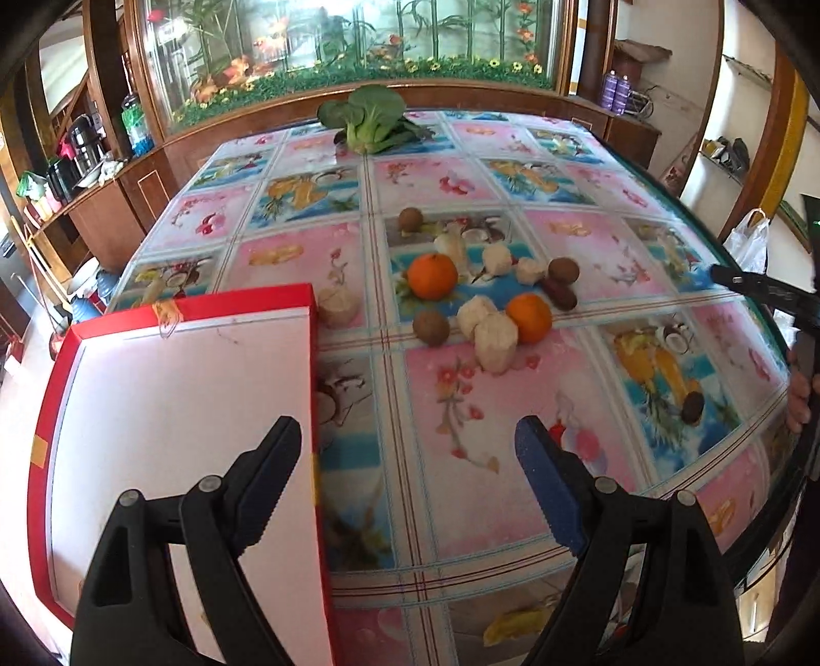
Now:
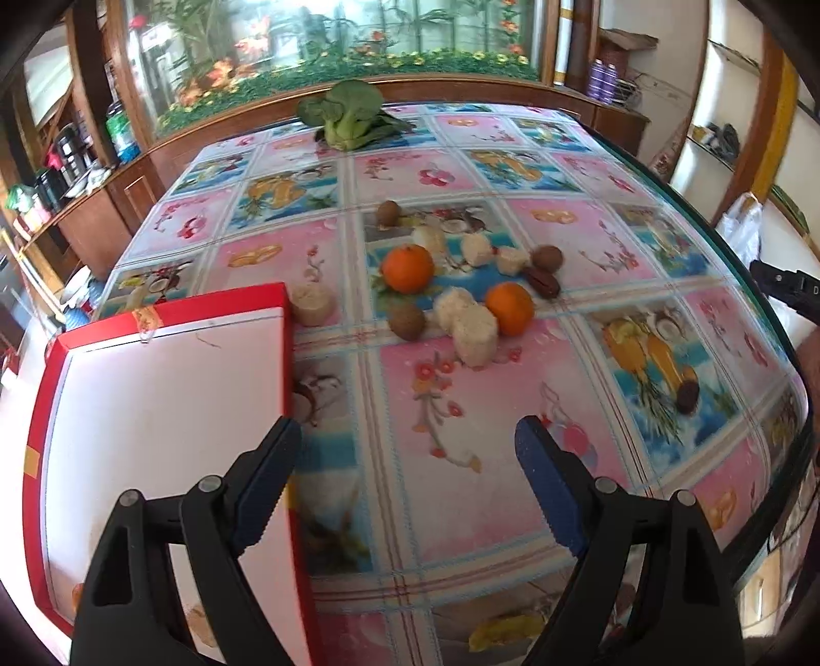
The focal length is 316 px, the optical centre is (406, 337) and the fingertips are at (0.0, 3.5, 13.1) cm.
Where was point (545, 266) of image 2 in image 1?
[562, 278]
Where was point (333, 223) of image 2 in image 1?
[356, 226]
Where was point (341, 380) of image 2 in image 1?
[366, 381]
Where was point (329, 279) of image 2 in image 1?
[352, 282]
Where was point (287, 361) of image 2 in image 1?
[314, 361]
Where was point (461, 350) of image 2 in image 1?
[482, 356]
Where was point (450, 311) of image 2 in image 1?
[473, 318]
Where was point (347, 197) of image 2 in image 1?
[369, 201]
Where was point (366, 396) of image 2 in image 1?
[390, 398]
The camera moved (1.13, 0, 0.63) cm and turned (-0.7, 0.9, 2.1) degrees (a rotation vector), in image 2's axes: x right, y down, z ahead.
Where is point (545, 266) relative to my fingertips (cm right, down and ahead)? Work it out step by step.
In image 1: (562, 278)
Lens distortion: too large to triangulate
Depth by eye ≈ 20.7 cm
Right of the camera ≈ 10.0 cm
Down from the camera ≈ -5.1 cm
Offset = (right, down, depth) - fingertips = (10.0, -5.1, 20.7) - (0.0, 3.5, 13.1) = (10.0, -8.6, 7.6) cm
Would the fingertips close on that exact spot? no
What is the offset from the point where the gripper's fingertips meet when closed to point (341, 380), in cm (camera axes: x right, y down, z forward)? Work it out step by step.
In image 1: (366, 381)
Lens distortion: small
Corrected for the turn = (366, 381) rotated by (0.7, -0.9, -2.1) degrees = (363, 379)
Shift in x = 363 - 341 = 22 px
Pixels from centre = 363 - 406 = -43 px
Depth = (focal length × move right - pixels from centre × move ahead) / shift = (316 × 1.13 - (-43) × 0.63) / 22 = (357.08 - (-27.09)) / 22 = 384.17 / 22 = 17.5 cm
Right of the camera = (x - centre x) × depth / focal length = (341 - 406) × 17.5 / 316 = -3.6 cm
Down from the camera = (y - centre y) × depth / focal length = (380 - 337) × 17.5 / 316 = 2.4 cm
Offset = (right, down, depth) - fingertips = (-3.6, 2.4, 17.5) - (0.0, 3.5, 13.1) = (-3.6, -1.1, 4.4) cm
Would the fingertips close on that exact spot? no
